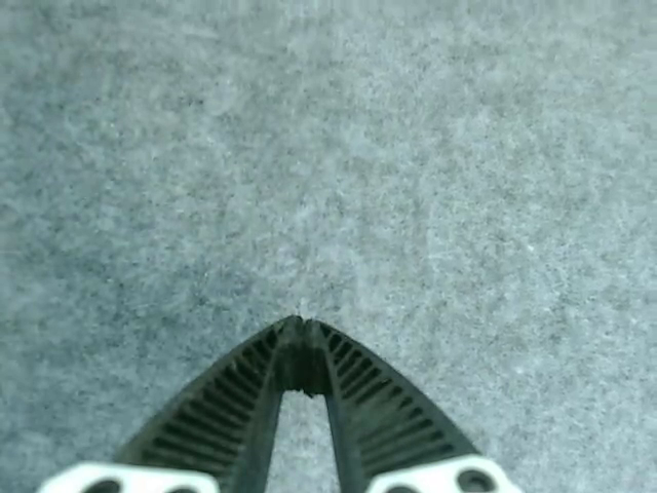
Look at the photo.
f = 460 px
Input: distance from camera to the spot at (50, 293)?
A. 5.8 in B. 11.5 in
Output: A. 5.8 in
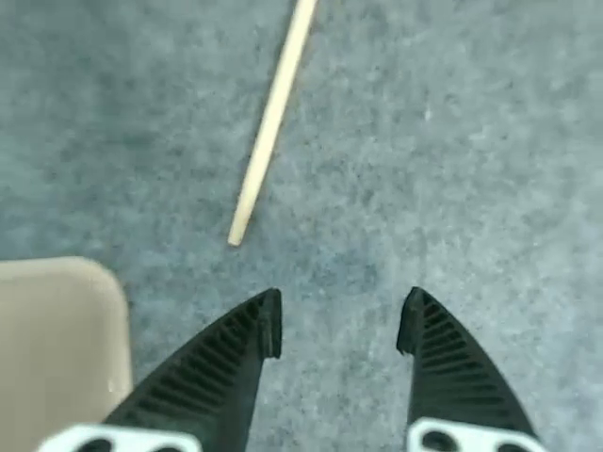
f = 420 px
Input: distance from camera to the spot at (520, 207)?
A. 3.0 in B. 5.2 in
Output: B. 5.2 in
